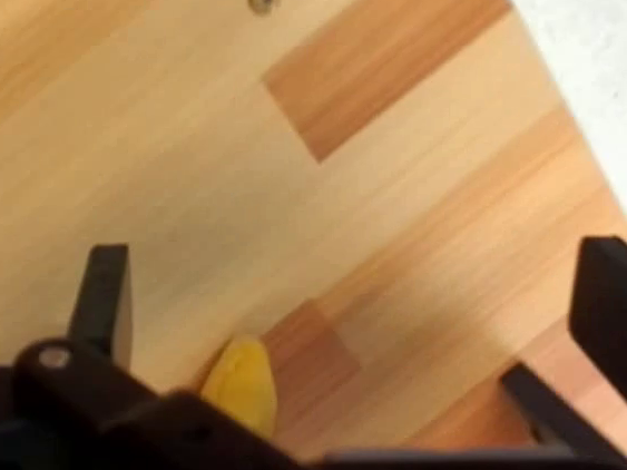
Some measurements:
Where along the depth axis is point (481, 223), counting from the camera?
Approximately 23.8 centimetres
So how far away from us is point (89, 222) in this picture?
Approximately 20.1 centimetres
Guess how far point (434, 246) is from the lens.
Approximately 23.7 centimetres
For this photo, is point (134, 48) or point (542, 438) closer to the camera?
Point (134, 48)
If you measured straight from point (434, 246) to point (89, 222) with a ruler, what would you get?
Approximately 9.7 centimetres
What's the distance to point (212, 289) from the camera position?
Approximately 21.9 centimetres
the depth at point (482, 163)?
Approximately 23.1 centimetres
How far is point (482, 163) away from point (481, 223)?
Approximately 1.8 centimetres
